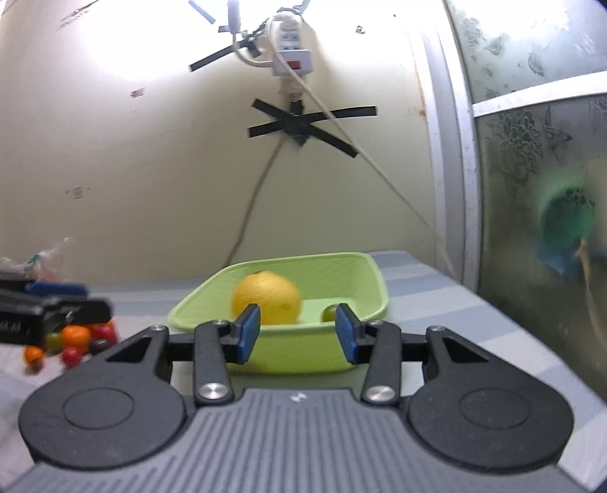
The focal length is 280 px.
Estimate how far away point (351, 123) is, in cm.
47.4
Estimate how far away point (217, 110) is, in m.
0.467
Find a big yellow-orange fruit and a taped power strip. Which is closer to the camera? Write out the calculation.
Big yellow-orange fruit: pixel (268, 298), depth ≈ 23.8 cm
Taped power strip: pixel (292, 53), depth ≈ 38.4 cm
Depths: 23.8 < 38.4
Closer: big yellow-orange fruit
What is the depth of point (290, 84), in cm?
42.2
